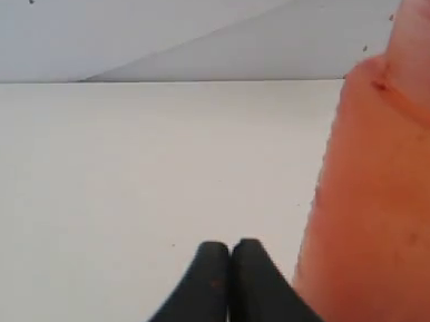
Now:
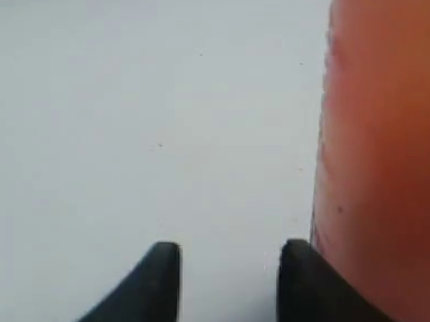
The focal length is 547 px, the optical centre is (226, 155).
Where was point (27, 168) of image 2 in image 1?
[61, 239]
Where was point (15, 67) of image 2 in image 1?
[66, 157]
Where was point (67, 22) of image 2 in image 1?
[115, 131]
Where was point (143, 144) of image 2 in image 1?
[158, 240]
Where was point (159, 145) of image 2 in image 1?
[171, 244]
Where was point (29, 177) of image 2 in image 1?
[62, 247]
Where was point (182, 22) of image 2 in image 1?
[207, 150]
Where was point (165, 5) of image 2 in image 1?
[196, 133]
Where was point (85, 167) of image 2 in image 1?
[108, 248]
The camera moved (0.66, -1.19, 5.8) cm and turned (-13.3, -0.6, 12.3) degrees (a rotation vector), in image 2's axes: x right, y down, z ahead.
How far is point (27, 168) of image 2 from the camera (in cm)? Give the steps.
In image 1: (61, 239)
Lens distortion: small
Without the rotation = (61, 239) rotated by (13.3, 0.6, -12.3) degrees = (78, 144)
Disparity in x = 78 - 27 = 51 px
Pixels from centre = 78 - 226 = -148 px
Depth = (focal length * move right - pixels from centre * move ahead) / disparity = (547 * 0.66 - (-148) * 5.8) / 51 = (361.02 - (-858.4)) / 51 = 1219.42 / 51 = 23.9 cm
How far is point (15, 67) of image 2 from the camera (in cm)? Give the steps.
In image 1: (66, 157)
Lens distortion: small
Without the rotation = (66, 157) rotated by (13.3, 0.6, -12.3) degrees = (60, 64)
Disparity in x = 60 - 15 = 45 px
Pixels from centre = 60 - 226 = -166 px
Depth = (focal length * move right - pixels from centre * move ahead) / disparity = (547 * 0.66 - (-166) * 5.8) / 45 = (361.02 - (-962.8)) / 45 = 1323.82 / 45 = 29.4 cm
